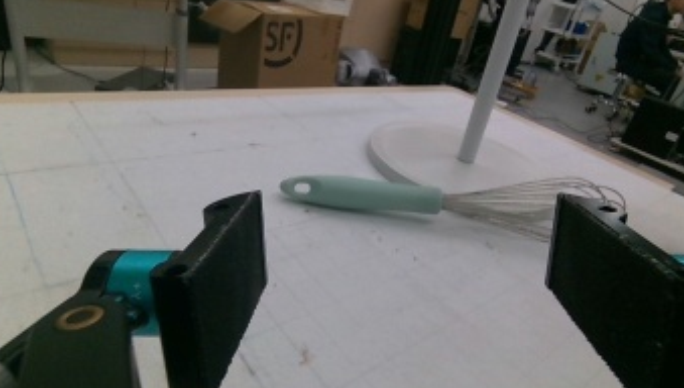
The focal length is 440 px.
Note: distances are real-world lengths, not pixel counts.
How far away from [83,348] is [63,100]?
0.46 m

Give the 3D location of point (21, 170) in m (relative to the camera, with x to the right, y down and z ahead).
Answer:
(-0.225, -0.016, 0.318)

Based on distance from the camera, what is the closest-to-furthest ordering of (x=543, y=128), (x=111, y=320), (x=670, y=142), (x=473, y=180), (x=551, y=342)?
(x=111, y=320), (x=551, y=342), (x=473, y=180), (x=543, y=128), (x=670, y=142)

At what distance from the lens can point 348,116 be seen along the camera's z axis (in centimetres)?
55.4

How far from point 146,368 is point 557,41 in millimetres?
4981

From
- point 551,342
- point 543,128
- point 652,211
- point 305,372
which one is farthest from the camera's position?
point 543,128

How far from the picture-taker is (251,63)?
1910 mm

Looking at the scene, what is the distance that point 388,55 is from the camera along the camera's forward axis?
11.471 ft

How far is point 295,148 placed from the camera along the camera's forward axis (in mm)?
438

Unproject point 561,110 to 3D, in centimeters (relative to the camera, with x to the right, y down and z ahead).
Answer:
(177.9, -67.7, 344.8)

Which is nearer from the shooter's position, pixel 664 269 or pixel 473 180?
pixel 664 269

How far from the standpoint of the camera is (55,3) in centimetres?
166.5

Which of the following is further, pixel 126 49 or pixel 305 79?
pixel 126 49

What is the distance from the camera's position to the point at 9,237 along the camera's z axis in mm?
257

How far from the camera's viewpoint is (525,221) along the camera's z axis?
0.39 meters

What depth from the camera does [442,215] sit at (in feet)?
1.24

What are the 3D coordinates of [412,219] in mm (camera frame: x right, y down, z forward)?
(59, 21, 360)

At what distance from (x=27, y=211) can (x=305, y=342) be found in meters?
0.20

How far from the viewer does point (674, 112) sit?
2607 millimetres

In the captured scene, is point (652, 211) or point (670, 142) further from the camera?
point (670, 142)

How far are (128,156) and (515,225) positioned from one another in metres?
0.33

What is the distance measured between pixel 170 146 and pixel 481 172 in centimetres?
29.9
